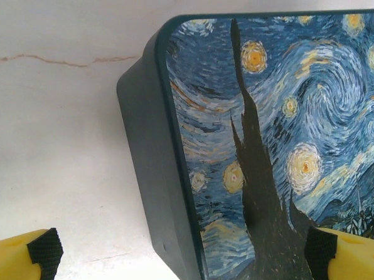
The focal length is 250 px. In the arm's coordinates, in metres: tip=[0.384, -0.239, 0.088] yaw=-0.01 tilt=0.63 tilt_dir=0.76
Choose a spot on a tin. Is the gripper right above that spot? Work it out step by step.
Tin: at (164, 157)
Where the gripper would land: (181, 241)
Error right in the picture ≈ -0.005 m
Error up in the picture ≈ 0.032 m
Picture right, in the arm's axes = (cos(yaw), sin(yaw)) = (cos(-0.01), sin(-0.01)) = (1.000, -0.010)
Picture up, in the arm's axes = (-sin(yaw), cos(yaw)) = (0.010, 1.000)
Move = error right * picture right + error up * picture up = -0.005 * (1.000, -0.010) + 0.032 * (0.010, 1.000) = (-0.005, 0.032) m
Target = tip + move = (0.384, -0.239) + (-0.005, 0.032) = (0.379, -0.207) m
Distance to move = sqrt((-0.005)^2 + 0.032^2) = 0.032 m
Lined up (within 0.02 m)? 0.032 >= 0.02, so no
